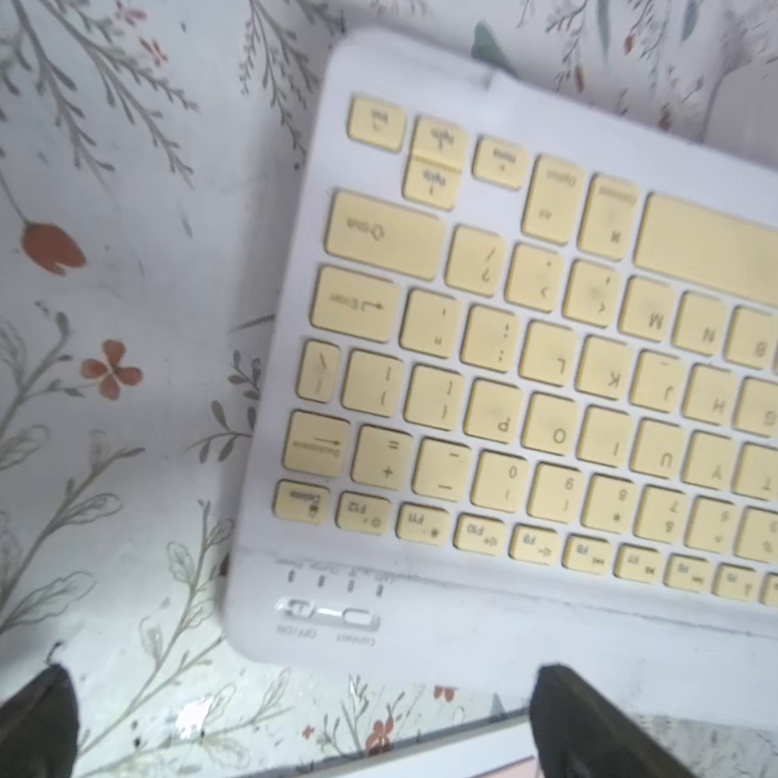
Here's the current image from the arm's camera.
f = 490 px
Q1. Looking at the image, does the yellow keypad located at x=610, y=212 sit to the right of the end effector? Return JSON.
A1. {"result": true}

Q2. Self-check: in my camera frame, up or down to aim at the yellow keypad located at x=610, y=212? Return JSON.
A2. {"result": "up"}

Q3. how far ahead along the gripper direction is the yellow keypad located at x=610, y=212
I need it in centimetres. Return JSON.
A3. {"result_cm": 6.9}

